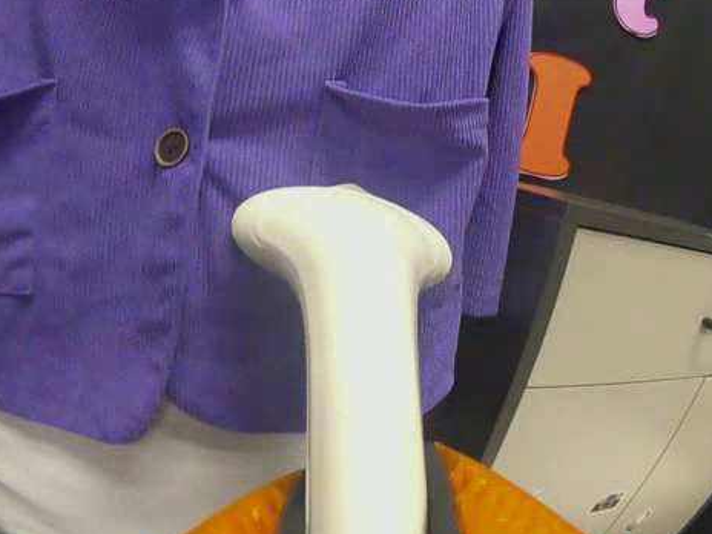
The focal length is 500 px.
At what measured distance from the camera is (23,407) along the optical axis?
0.273 metres

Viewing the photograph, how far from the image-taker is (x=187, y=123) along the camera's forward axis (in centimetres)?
25.1

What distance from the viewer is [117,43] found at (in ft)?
0.804

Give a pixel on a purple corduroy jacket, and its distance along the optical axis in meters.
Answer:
(215, 109), 0.254 meters

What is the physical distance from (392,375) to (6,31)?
327mm

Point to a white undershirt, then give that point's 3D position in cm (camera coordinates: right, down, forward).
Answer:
(100, 485), at (-19.0, 18.4, 30.3)

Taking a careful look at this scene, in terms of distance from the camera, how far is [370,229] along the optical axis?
0.169 meters

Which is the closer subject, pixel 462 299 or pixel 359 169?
pixel 359 169

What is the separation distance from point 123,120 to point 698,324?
527 millimetres

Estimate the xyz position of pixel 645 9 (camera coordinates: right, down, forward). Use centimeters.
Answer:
(71.4, -74.0, 94.4)

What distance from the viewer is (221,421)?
29.9 centimetres

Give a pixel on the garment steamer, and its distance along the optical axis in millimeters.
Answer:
(355, 416), 119 millimeters

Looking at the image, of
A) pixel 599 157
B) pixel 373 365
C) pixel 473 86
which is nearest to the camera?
pixel 373 365

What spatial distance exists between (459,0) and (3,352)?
393 mm

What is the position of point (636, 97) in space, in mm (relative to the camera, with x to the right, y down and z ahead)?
(660, -464, 998)

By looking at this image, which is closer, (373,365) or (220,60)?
(373,365)

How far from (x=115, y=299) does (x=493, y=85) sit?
0.302 meters

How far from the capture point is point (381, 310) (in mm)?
144

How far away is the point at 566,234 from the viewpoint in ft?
1.099

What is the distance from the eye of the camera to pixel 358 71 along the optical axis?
0.275 m
